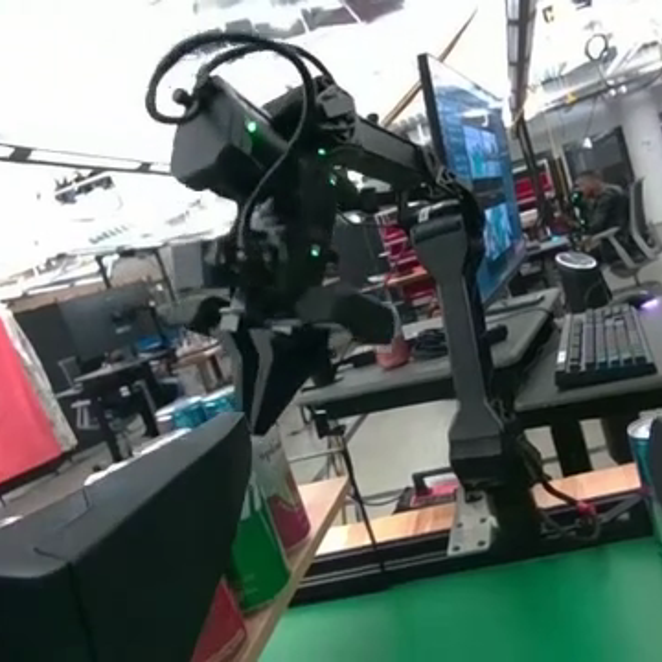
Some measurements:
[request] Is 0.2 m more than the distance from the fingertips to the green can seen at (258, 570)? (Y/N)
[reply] N
